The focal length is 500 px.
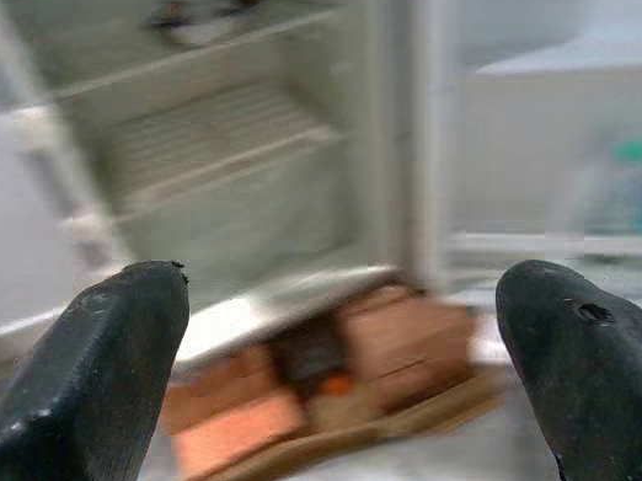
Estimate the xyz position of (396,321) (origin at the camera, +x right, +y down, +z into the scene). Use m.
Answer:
(0.128, 0.137, 0.844)

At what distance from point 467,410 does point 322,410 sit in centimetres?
26.4

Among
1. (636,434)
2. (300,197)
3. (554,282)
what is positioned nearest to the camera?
(636,434)

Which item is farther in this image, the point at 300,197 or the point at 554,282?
the point at 300,197

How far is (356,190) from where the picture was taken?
33.86 inches

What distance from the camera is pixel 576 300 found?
0.250 feet

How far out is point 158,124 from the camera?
2.784ft

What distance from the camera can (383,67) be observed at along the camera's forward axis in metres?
0.65

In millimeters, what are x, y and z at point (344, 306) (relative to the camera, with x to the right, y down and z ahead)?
(43, 117, 878)

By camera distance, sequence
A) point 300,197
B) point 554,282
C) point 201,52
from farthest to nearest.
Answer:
point 300,197 → point 201,52 → point 554,282

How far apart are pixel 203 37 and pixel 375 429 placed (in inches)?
26.24

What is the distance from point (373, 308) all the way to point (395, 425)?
203 millimetres

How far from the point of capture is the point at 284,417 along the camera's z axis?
2.822 feet

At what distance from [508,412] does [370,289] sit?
0.33 meters

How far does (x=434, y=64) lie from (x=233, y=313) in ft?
1.66

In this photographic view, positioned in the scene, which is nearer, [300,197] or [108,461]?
[108,461]

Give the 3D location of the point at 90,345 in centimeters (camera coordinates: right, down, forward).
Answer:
(-3.0, 1.4, 6.4)

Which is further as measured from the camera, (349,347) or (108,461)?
(349,347)

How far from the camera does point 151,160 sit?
763mm

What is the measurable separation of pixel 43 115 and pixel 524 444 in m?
0.86

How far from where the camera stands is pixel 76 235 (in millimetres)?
567

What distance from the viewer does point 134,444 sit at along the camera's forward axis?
0.07m

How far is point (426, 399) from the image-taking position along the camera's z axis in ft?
2.93
